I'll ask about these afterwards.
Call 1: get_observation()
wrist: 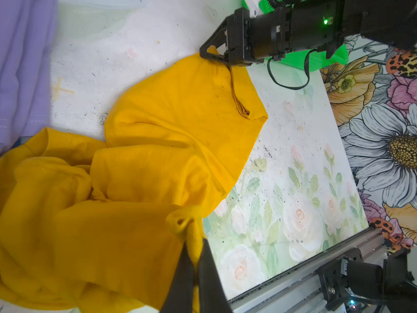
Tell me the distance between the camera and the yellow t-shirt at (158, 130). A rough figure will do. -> approx. 9 inches
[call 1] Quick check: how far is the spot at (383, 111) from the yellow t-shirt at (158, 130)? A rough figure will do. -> approx. 30 inches
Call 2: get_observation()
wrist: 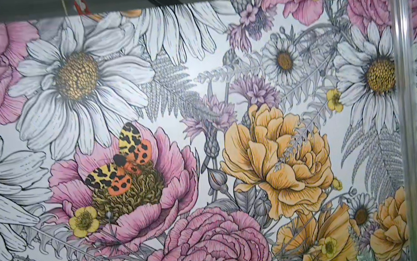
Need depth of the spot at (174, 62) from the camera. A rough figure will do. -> approx. 28 inches
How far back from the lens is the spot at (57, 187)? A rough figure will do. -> approx. 25 inches
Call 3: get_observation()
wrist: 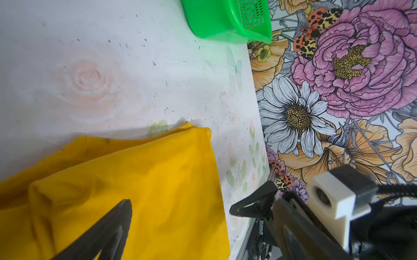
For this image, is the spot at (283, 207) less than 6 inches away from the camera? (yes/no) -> yes
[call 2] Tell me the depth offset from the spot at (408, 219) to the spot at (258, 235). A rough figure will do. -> approx. -6 inches
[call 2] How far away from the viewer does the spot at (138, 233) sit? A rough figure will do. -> approx. 27 inches
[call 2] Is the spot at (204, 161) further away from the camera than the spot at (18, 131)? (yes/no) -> yes
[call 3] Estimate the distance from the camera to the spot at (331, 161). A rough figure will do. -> approx. 23 inches
